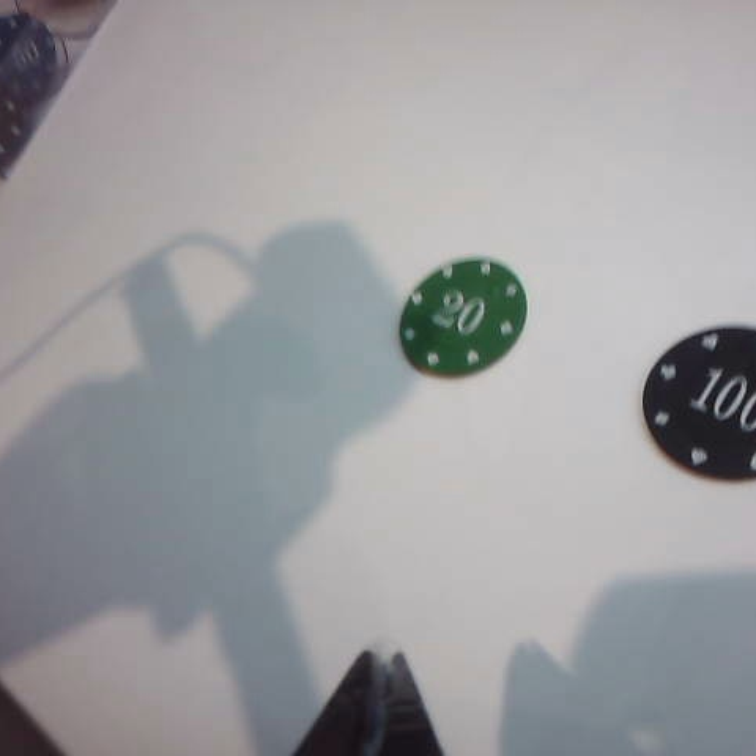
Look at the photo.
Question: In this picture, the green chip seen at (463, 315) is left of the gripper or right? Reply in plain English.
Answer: To line up with the green chip seen at (463, 315), the gripper must shift right.

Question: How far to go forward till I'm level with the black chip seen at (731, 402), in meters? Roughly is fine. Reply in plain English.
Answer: Moving straight along its axis, the tool tip reaches the level of the black chip seen at (731, 402) after 0.08 m.

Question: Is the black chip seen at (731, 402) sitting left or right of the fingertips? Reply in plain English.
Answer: Horizontally, the black chip seen at (731, 402) is offset from the gripper to the right.

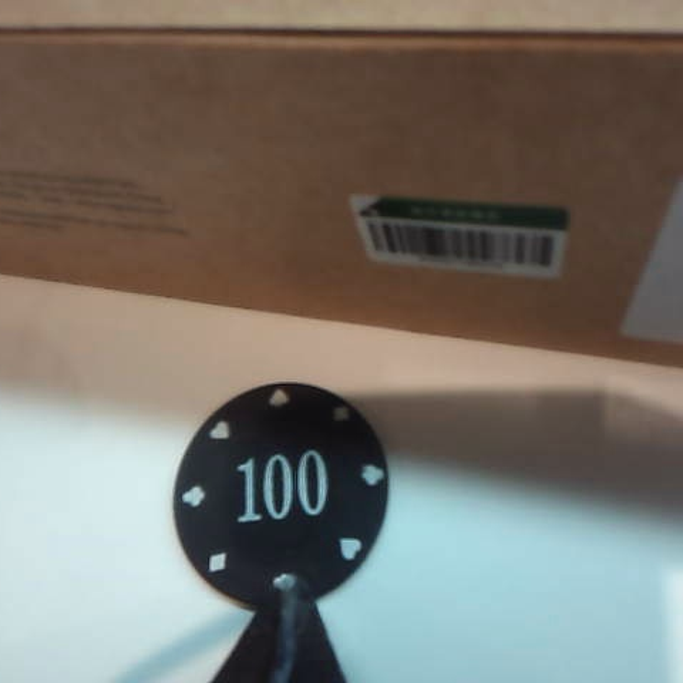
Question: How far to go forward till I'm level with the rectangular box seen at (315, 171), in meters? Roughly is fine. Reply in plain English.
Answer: Moving straight along its axis, the tool tip reaches the level of the rectangular box seen at (315, 171) after 0.02 m.

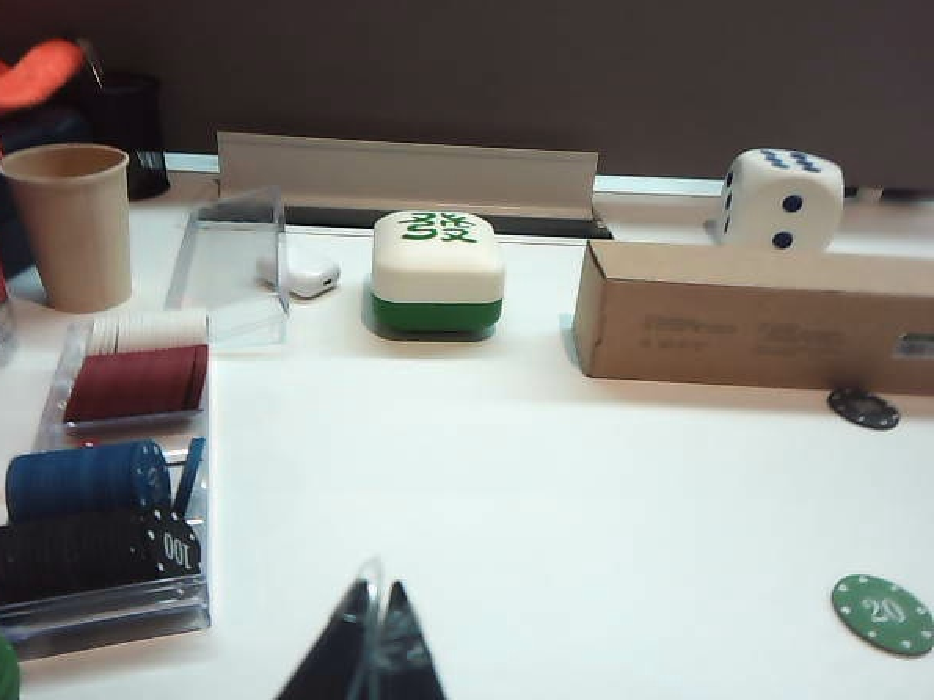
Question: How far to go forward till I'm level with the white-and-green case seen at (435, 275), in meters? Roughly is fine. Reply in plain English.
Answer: Moving straight along its axis, the tool tip reaches the level of the white-and-green case seen at (435, 275) after 0.34 m.

